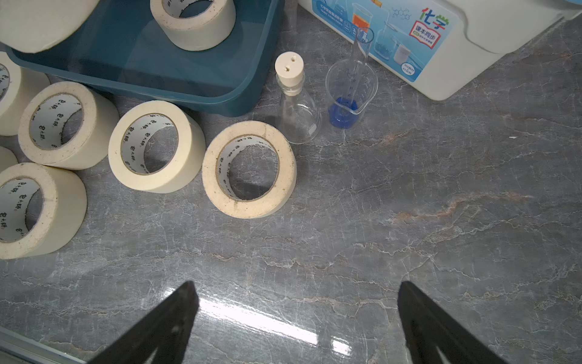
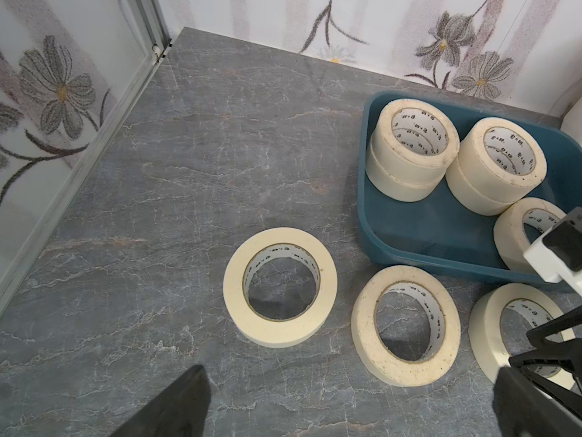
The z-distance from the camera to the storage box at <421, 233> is 38 centimeters.
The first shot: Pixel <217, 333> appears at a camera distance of 26 centimeters.
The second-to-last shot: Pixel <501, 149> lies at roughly 27 centimeters from the camera.
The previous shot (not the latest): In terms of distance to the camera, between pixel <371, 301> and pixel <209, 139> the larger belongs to pixel <209, 139>.
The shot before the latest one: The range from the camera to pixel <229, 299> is 26 centimeters.
